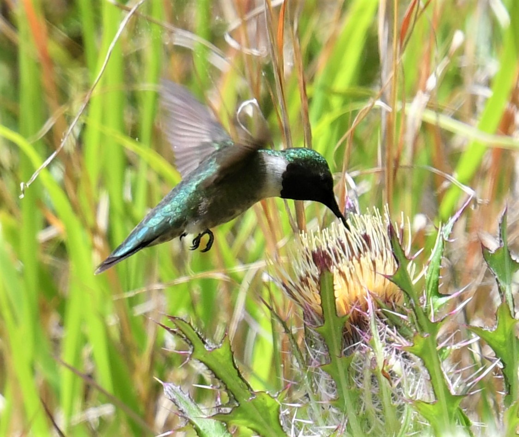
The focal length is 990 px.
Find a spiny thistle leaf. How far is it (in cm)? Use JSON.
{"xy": [427, 353], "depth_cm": 25.4}
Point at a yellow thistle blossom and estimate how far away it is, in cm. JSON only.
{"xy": [347, 265], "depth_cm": 28.6}
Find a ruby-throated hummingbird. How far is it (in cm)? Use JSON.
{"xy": [220, 177], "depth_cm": 31.4}
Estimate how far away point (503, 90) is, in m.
0.368
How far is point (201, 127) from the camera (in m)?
0.348
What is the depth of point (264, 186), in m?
0.321
